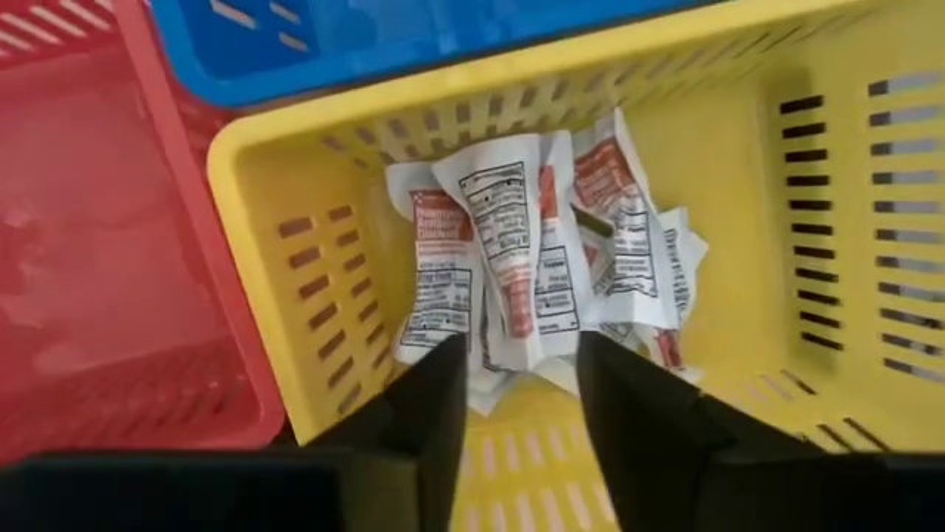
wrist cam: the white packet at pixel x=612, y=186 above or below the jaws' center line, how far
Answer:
up 1.2 inches
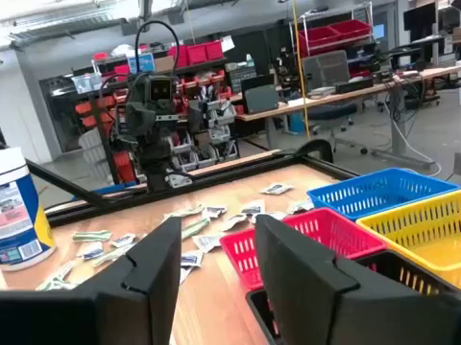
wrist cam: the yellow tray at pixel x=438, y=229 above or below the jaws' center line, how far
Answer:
down 5.5 inches
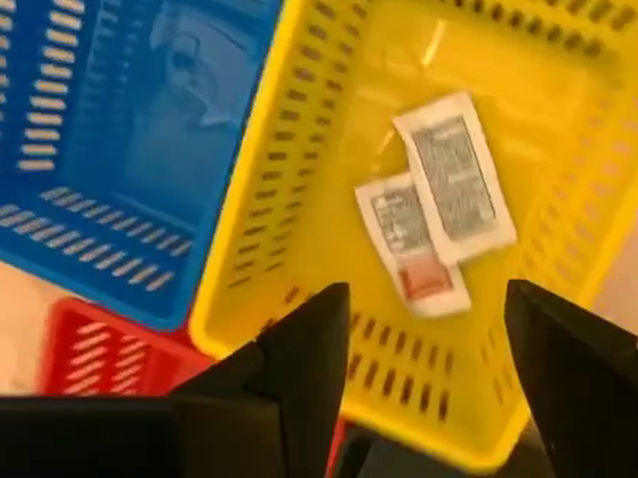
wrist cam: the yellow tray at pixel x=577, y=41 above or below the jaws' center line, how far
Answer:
up 2.2 inches
